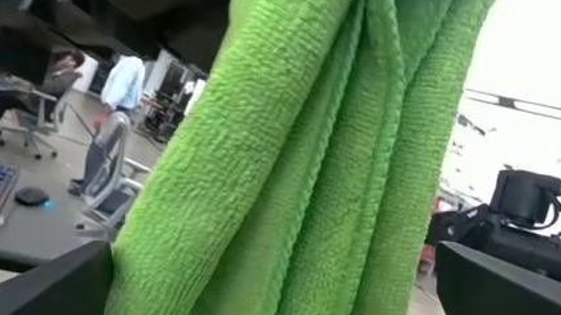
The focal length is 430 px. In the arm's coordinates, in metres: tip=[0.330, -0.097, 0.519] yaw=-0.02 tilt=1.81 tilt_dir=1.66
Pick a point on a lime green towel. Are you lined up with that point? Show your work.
Lime green towel: at (298, 209)
Going straight down, the gripper lands at: (274, 260)
Offset right in the picture ≈ 0.000 m
Offset up in the picture ≈ 0.002 m
Picture right, in the arm's axes = (cos(yaw), sin(yaw)) = (cos(-0.02), sin(-0.02)) = (1.000, -0.020)
Picture up, in the arm's axes = (-sin(yaw), cos(yaw)) = (0.020, 1.000)
Move = offset right × picture right + offset up × picture up = 0.000 × (1.000, -0.020) + 0.002 × (0.020, 1.000) = (0.000, 0.002) m
Target = tip + move = (0.330, -0.097) + (0.000, 0.002) = (0.330, -0.095) m
Distance to move = √(0.000² + 0.002²) = 0.002 m
Lined up (within 0.02 m)? 0.002 < 0.02, so yes
